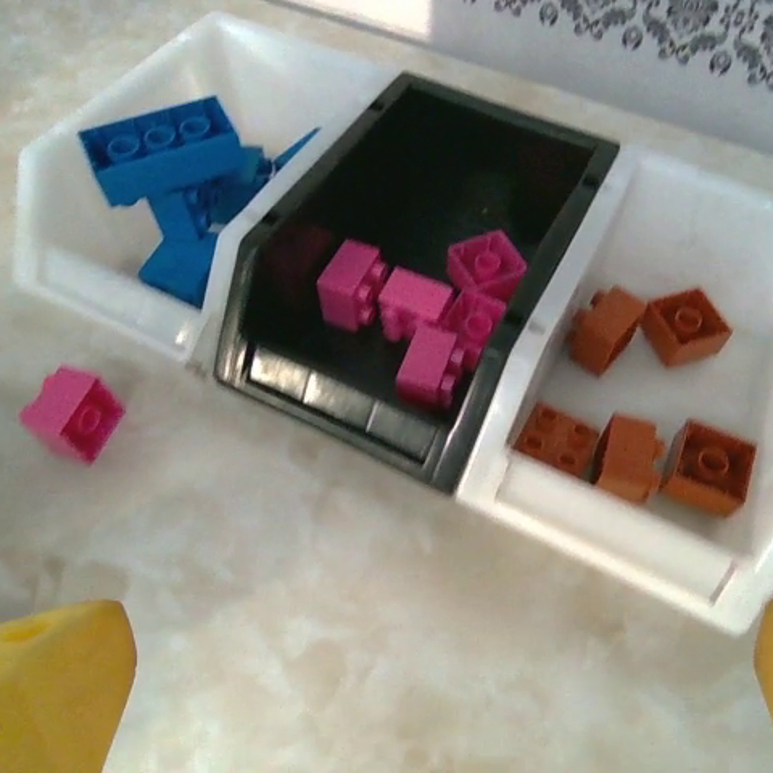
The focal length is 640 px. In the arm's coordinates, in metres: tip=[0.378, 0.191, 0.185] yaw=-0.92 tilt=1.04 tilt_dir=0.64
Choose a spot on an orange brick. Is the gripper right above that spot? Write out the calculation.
Orange brick: at (556, 438)
Spot straight below the gripper: (436, 743)
Offset right in the picture ≈ 0.052 m
Offset up in the picture ≈ 0.116 m
Picture right, in the arm's axes = (cos(yaw), sin(yaw)) = (cos(-0.92), sin(-0.92)) = (0.606, -0.796)
Picture up, in the arm's axes = (-sin(yaw), cos(yaw)) = (0.796, 0.606)
Move = offset right × picture right + offset up × picture up = 0.052 × (0.606, -0.796) + 0.116 × (0.796, 0.606) = (0.124, 0.029) m
New position = tip + move = (0.378, 0.191) + (0.124, 0.029) = (0.502, 0.220) m
Length of the move = √(0.124² + 0.029²) = 0.127 m
Lined up (within 0.02 m)? 0.127 ≥ 0.02, so no
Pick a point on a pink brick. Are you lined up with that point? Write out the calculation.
Pink brick: at (351, 281)
Spot straight below the gripper: (436, 743)
Offset right in the picture ≈ -0.043 m
Offset up in the picture ≈ 0.195 m
Picture right, in the arm's axes = (cos(yaw), sin(yaw)) = (cos(-0.92), sin(-0.92)) = (0.606, -0.796)
Picture up, in the arm's axes = (-sin(yaw), cos(yaw)) = (0.796, 0.606)
Move = offset right × picture right + offset up × picture up = -0.043 × (0.606, -0.796) + 0.195 × (0.796, 0.606) = (0.129, 0.152) m
New position = tip + move = (0.378, 0.191) + (0.129, 0.152) = (0.507, 0.343) m
Length of the move = √(0.129² + 0.152²) = 0.199 m
Lined up (within 0.02 m)? 0.199 ≥ 0.02, so no
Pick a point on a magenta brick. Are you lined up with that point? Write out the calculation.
Magenta brick: at (76, 414)
Spot straight below the gripper: (436, 743)
Offset right in the picture ≈ -0.159 m
Offset up in the picture ≈ 0.123 m
Picture right, in the arm's axes = (cos(yaw), sin(yaw)) = (cos(-0.92), sin(-0.92)) = (0.606, -0.796)
Picture up, in the arm's axes = (-sin(yaw), cos(yaw)) = (0.796, 0.606)
Move = offset right × picture right + offset up × picture up = -0.159 × (0.606, -0.796) + 0.123 × (0.796, 0.606) = (0.002, 0.201) m
New position = tip + move = (0.378, 0.191) + (0.002, 0.201) = (0.380, 0.392) m
Length of the move = √(0.002² + 0.201²) = 0.201 m
Lined up (within 0.02 m)? 0.201 ≥ 0.02, so no
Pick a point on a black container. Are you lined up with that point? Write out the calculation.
Black container: at (437, 168)
Spot straight below the gripper: (436, 743)
Offset right in the picture ≈ -0.001 m
Offset up in the picture ≈ 0.272 m
Picture right, in the arm's axes = (cos(yaw), sin(yaw)) = (cos(-0.92), sin(-0.92)) = (0.606, -0.796)
Picture up, in the arm's axes = (-sin(yaw), cos(yaw)) = (0.796, 0.606)
Move = offset right × picture right + offset up × picture up = -0.001 × (0.606, -0.796) + 0.272 × (0.796, 0.606) = (0.216, 0.166) m
New position = tip + move = (0.378, 0.191) + (0.216, 0.166) = (0.594, 0.357) m
Length of the move = √(0.216² + 0.166²) = 0.272 m
Lined up (within 0.02 m)? 0.272 ≥ 0.02, so no
